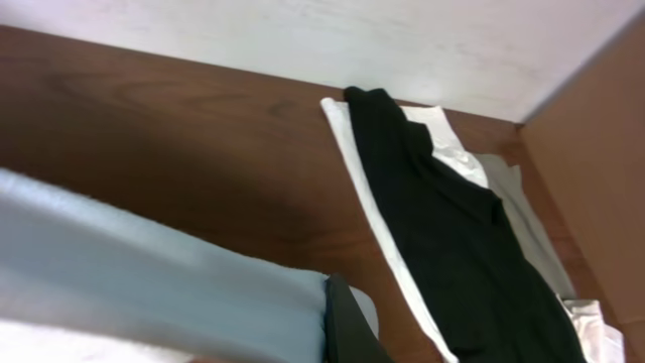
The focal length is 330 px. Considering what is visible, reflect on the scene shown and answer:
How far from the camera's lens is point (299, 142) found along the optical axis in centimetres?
54.0

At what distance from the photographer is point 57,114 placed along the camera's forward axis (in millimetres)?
452

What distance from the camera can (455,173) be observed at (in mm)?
536

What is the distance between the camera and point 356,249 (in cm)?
45.7

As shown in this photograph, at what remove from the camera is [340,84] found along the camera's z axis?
63.4 centimetres

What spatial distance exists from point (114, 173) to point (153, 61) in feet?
0.776

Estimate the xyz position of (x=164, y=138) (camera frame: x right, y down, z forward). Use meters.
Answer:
(-0.226, -0.060, 0.476)

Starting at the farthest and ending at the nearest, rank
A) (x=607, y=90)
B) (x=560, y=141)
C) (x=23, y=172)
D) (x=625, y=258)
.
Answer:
(x=560, y=141), (x=607, y=90), (x=625, y=258), (x=23, y=172)

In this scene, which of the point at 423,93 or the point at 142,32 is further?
the point at 423,93

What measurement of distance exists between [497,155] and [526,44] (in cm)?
20.1

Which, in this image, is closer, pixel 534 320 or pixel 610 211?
pixel 534 320

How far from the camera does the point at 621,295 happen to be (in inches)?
19.95

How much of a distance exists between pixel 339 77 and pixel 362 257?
34.6 centimetres

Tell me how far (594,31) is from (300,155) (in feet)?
1.805

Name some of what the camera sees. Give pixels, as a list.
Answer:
- cloth [150,292]

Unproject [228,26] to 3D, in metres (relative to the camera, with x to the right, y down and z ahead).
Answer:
(-0.148, -0.249, 0.528)

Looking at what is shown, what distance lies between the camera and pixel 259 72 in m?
0.603

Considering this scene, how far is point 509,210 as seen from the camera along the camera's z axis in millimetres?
543
